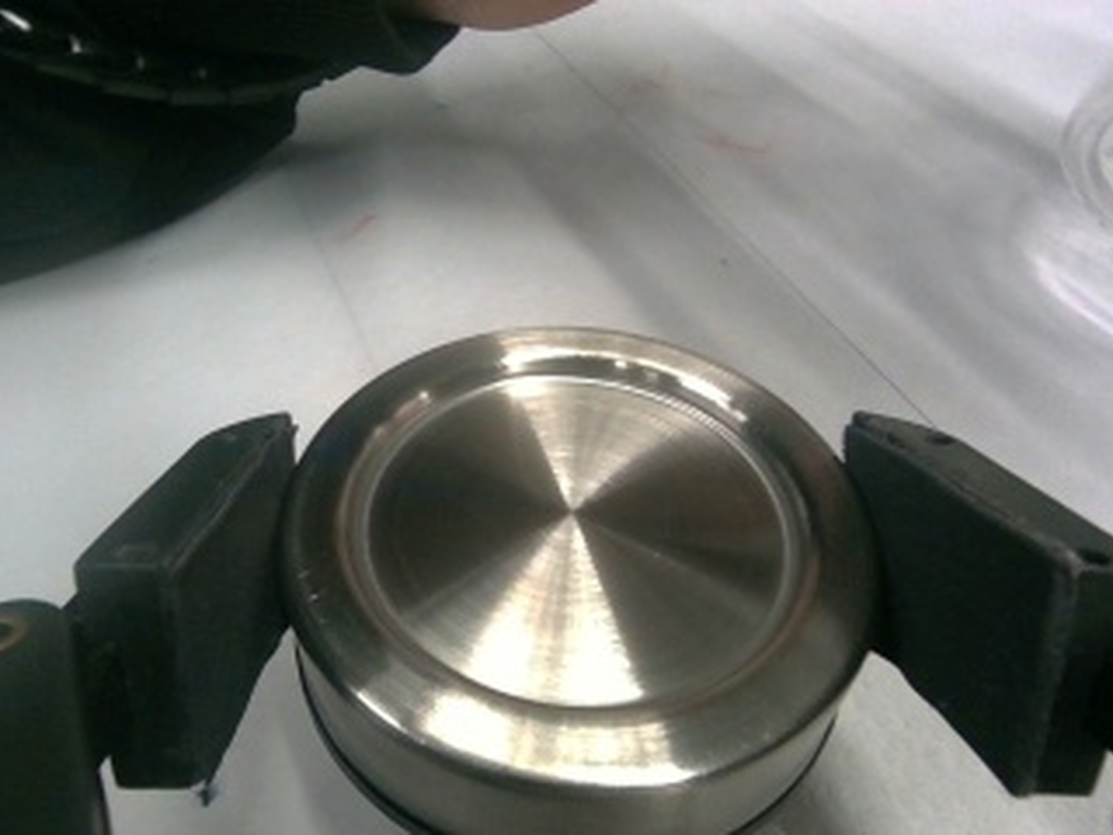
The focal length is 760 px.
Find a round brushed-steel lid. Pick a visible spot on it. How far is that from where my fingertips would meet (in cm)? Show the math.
Where the fingertips would meet: at (558, 475), depth ≈ 11.2 cm
Round brushed-steel lid: at (579, 572), depth ≈ 8.0 cm
Ahead = object depth - fingertip depth = 8.0 - 11.2 = -3.2 cm
Right of the fingertips ≈ 0.0 cm
Down from the fingertips ≈ 0.8 cm
Total distance = √(ahead² + right² + down²) = √((-3.2)² + 0.0² + 0.8²) = 3.3 cm
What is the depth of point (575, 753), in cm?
6.6
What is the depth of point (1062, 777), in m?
0.066
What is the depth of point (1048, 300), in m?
0.159
